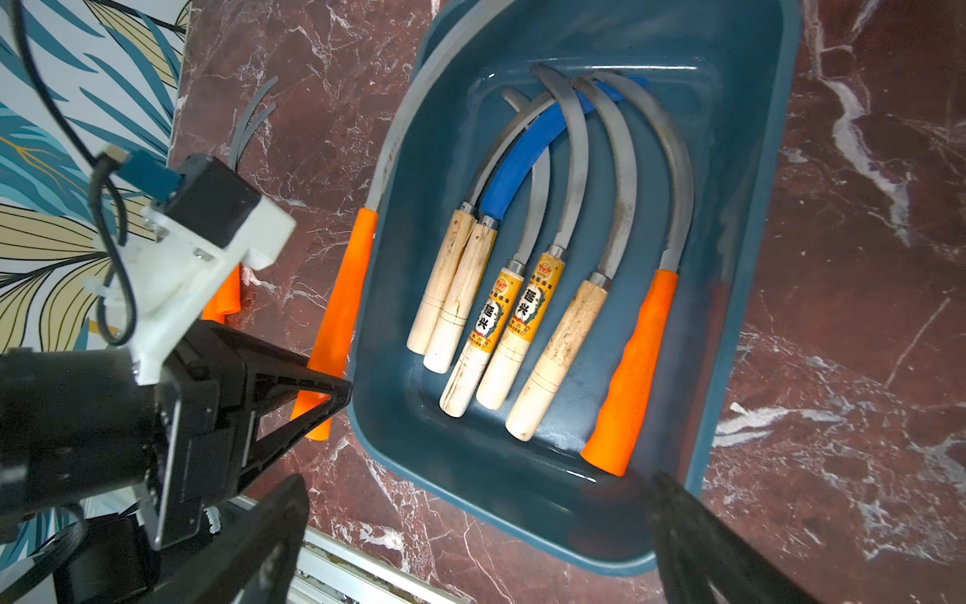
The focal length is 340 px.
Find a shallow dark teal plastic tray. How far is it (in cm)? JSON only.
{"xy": [712, 53], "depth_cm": 24.8}
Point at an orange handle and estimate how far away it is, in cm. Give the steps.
Position in the image: (609, 449)
Opposite edges: (600, 468), (678, 279)
Apparent size = sqrt((678 - 600)**2 + (468 - 279)**2) = 204 px
Physical size ~ 14.2 cm
Distance from the camera = focal length * physical size / apparent size = 340 * 14.2 / 204 = 23.7 cm
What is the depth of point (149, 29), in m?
0.57
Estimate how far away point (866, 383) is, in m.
0.22
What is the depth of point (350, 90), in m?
0.40
